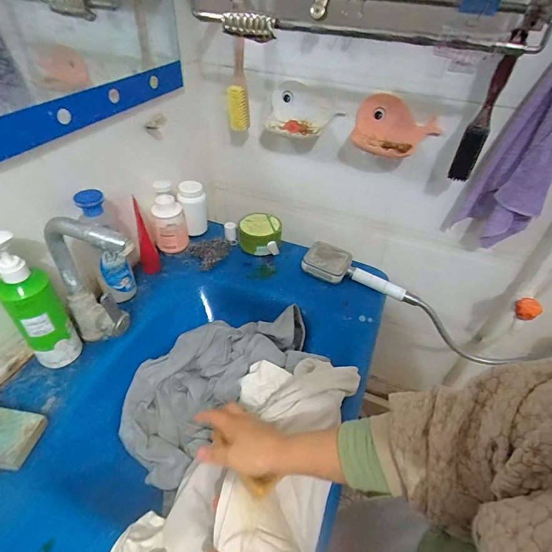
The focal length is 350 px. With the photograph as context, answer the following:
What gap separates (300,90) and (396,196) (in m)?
0.298

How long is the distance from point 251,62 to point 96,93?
348 millimetres

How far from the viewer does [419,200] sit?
74.8cm

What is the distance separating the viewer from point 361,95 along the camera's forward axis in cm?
66.2

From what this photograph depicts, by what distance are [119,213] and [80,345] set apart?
251 mm

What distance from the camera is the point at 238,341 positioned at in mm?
669

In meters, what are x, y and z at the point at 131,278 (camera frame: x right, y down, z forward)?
(-0.273, 0.005, 0.659)

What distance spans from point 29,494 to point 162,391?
0.225 m

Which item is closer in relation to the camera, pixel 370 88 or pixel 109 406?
pixel 109 406

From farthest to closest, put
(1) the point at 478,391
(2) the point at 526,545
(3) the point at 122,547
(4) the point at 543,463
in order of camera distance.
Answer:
(3) the point at 122,547
(1) the point at 478,391
(4) the point at 543,463
(2) the point at 526,545

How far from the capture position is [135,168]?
2.178 feet

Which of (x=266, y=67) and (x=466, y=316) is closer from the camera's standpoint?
(x=266, y=67)

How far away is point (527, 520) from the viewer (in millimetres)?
219

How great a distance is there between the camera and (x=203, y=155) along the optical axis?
0.869 metres

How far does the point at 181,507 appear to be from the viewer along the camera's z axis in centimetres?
43.3

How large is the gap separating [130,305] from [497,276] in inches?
31.07

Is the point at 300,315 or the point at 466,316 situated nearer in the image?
the point at 300,315

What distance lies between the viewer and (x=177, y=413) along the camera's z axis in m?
0.602

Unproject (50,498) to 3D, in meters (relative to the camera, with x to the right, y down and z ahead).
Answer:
(-0.287, 0.284, 0.444)

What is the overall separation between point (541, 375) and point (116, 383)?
59.9 cm

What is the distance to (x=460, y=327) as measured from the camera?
912mm

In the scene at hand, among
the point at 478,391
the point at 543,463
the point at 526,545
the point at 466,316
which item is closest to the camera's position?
the point at 526,545

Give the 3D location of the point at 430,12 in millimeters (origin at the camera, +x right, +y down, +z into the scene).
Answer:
(234, -399, 529)
